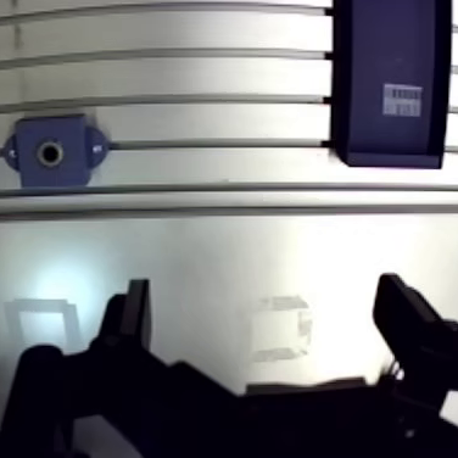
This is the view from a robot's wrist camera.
the blue housing_width ... 7.6 cm
distance camera to the small white label ... 47.6 cm
d(the small white label at pixel (402, 99), the blue housing at pixel (68, 156)) ... 37.8 cm
the table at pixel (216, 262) distance to camera ... 54.6 cm
